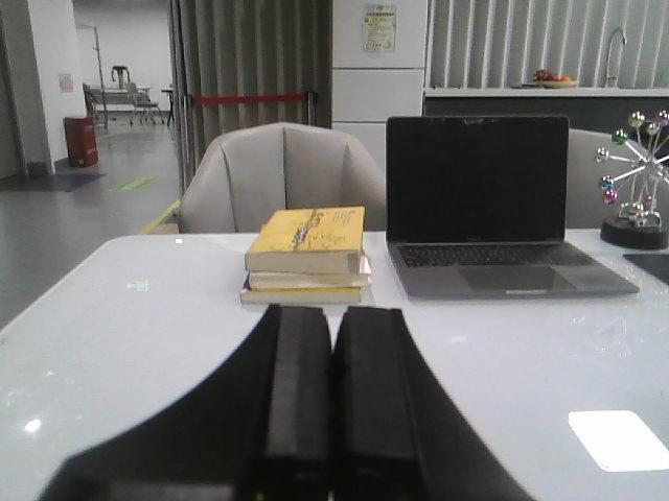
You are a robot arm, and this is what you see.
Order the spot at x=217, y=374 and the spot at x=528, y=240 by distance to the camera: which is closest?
the spot at x=217, y=374
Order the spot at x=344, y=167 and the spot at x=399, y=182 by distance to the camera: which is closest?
the spot at x=399, y=182
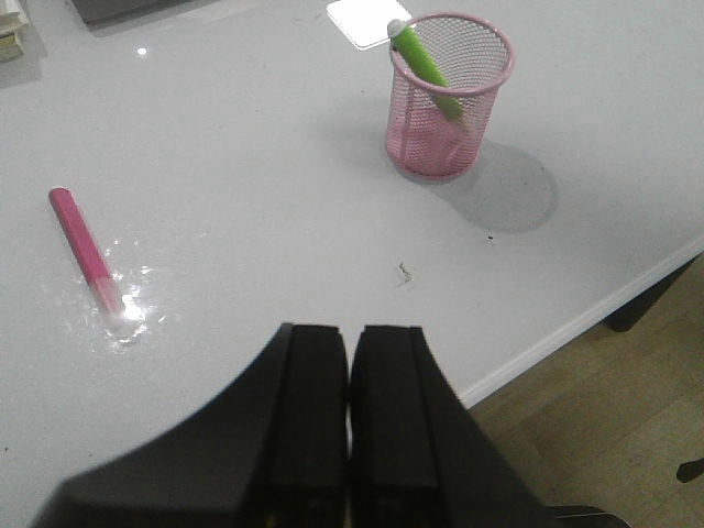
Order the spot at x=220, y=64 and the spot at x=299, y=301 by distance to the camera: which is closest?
the spot at x=299, y=301
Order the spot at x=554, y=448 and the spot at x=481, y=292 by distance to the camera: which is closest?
the spot at x=481, y=292
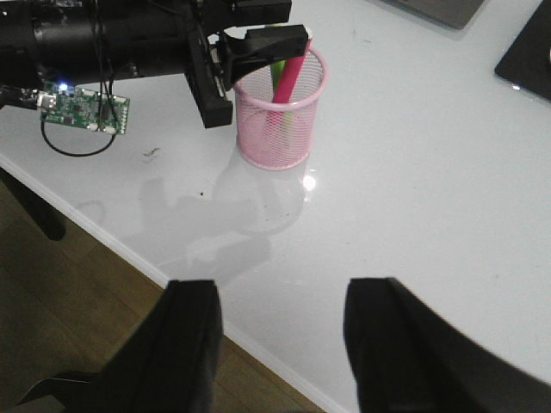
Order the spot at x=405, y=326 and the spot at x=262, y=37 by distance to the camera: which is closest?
the spot at x=405, y=326
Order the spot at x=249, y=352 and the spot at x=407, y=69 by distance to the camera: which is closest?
the spot at x=249, y=352
